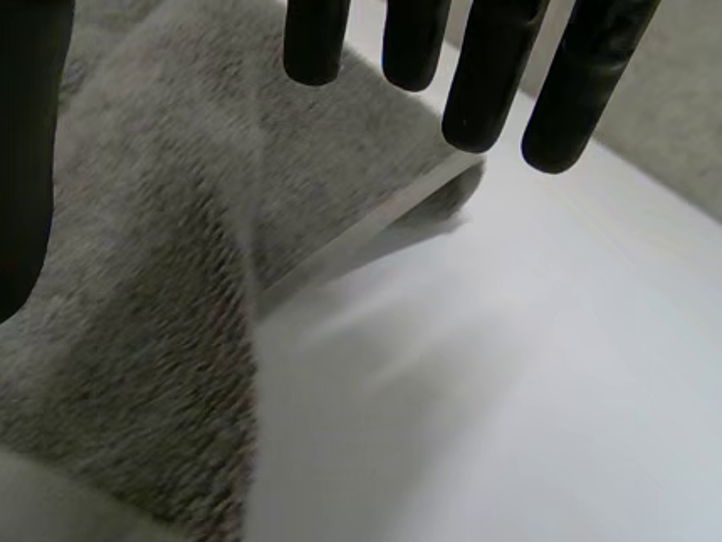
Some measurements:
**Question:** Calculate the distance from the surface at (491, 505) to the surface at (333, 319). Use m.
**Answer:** Looks like 0.078 m.

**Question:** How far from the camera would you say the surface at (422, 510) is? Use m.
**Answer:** 0.185 m, roughly.

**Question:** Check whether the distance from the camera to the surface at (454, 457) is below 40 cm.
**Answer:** Yes.

